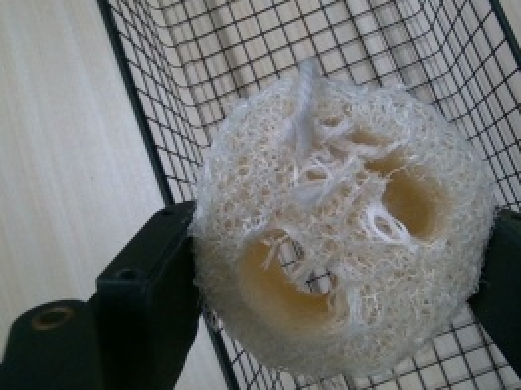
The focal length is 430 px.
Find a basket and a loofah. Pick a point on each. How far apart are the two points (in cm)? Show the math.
Basket: pixel (215, 22), depth ≈ 25.6 cm
Loofah: pixel (343, 223), depth ≈ 7.1 cm
Difference across the image ≈ 12.1 cm
Depth difference = 25.6 - 7.1 = 18.5 cm
Total distance = sqrt(difference across the image^2 + depth difference^2) = sqrt(12.1^2 + 18.5^2) = 22.1 cm
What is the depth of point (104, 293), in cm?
6.6
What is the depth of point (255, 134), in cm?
7.1
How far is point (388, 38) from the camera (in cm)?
24.4
